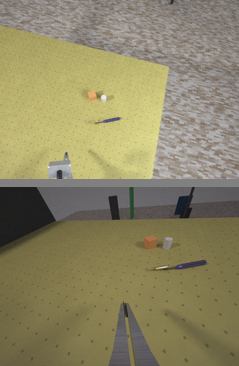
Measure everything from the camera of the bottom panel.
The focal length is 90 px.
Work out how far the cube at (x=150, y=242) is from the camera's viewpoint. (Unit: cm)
The camera sees the cube at (x=150, y=242) at a depth of 29.6 centimeters.
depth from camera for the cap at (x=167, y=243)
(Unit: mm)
The cap at (x=167, y=243) has a depth from the camera of 287 millimeters.
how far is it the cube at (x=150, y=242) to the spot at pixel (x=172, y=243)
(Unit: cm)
Measured in 3D, the distance from the cube at (x=150, y=242) to the spot at pixel (x=172, y=243) is 9.0 centimeters.
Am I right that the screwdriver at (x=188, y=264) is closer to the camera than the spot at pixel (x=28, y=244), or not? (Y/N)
Y
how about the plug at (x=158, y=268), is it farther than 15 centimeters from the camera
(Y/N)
Y
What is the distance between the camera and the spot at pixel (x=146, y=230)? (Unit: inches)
The spot at pixel (x=146, y=230) appears at a camera distance of 16.5 inches.
